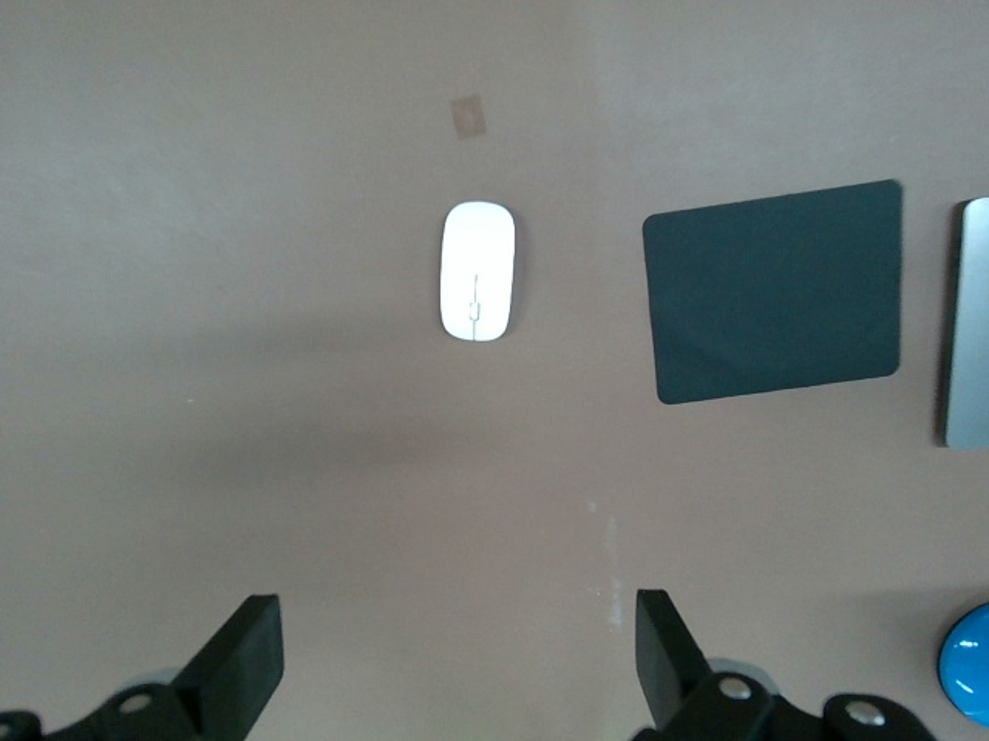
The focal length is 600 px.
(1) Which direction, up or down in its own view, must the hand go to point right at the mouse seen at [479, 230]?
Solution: Up.
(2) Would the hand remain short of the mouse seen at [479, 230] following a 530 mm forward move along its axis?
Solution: No.
